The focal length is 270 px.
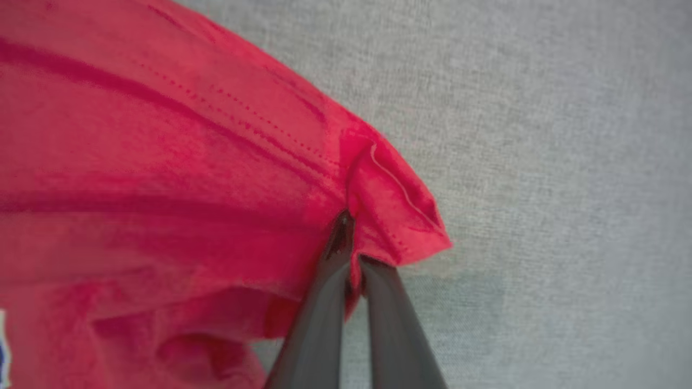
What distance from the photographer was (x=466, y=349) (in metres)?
0.115

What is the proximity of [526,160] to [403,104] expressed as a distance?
5.3cm

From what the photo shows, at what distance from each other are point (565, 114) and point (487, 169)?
1.44 inches

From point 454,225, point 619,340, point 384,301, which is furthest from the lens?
point 619,340

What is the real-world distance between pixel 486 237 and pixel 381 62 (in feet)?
0.243

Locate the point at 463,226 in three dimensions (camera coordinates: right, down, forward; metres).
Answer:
(0.044, 0.012, 0.098)

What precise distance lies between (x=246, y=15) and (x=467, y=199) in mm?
90

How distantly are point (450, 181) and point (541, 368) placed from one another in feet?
0.398

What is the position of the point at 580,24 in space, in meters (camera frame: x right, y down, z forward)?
(0.081, -0.058, 0.087)

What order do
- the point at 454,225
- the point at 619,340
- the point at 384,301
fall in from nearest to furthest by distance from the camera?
the point at 384,301 < the point at 454,225 < the point at 619,340

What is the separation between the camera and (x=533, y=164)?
3.82 inches

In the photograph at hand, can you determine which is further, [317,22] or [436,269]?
[436,269]

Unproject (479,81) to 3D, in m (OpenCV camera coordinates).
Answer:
(0.044, -0.036, 0.085)

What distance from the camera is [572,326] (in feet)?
0.417

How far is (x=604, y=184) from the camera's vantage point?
0.107m

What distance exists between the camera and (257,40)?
2.88 inches

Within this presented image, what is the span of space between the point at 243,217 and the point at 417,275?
0.066 m

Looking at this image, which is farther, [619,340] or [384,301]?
[619,340]

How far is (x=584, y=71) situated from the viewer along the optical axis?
9.2 centimetres

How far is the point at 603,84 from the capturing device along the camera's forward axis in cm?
9.5

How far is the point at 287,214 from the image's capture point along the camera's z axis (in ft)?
0.287

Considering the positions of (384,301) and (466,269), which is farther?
(466,269)

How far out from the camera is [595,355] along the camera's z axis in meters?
0.140
